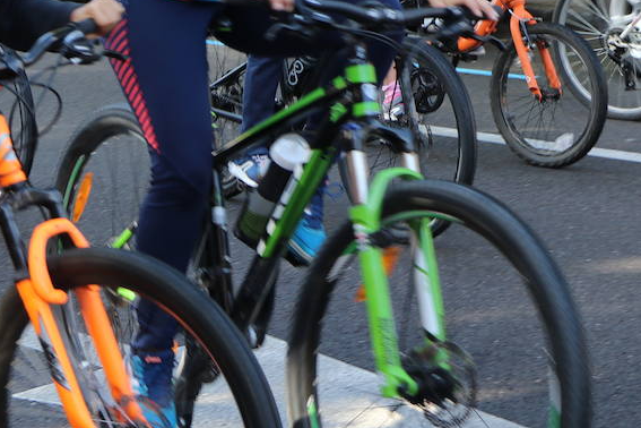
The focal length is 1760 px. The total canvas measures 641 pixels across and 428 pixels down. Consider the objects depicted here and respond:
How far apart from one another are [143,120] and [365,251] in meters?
0.80

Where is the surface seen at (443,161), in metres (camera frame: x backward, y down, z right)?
(-5.87, -0.17, 0.41)

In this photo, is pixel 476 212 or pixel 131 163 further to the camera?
pixel 131 163

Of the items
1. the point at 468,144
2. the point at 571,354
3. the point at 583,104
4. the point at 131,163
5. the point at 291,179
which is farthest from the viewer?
the point at 583,104

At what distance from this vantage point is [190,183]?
151 inches

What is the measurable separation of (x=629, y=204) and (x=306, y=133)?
3.23 meters

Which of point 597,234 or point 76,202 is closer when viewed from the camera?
point 76,202

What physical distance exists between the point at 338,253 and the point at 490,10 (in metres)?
0.55

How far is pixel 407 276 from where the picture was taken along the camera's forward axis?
3310 millimetres

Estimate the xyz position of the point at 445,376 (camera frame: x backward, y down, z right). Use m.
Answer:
(-3.33, 0.30, 0.23)

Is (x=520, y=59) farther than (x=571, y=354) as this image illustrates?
Yes

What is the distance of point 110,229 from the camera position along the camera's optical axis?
15.3 feet

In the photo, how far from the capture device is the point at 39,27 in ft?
11.5

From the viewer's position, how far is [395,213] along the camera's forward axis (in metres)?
3.29

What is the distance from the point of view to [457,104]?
5.99m

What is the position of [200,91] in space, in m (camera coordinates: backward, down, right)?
(-3.89, -0.27, -0.26)

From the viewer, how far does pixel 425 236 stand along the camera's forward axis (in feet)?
10.8

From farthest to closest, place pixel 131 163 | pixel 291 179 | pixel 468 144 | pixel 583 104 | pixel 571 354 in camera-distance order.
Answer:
pixel 583 104, pixel 468 144, pixel 131 163, pixel 291 179, pixel 571 354

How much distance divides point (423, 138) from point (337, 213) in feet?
8.15

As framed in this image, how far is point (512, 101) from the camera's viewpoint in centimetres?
738

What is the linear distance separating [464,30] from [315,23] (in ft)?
0.95

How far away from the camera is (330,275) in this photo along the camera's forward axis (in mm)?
3408

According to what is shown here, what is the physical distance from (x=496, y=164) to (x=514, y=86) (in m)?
0.33
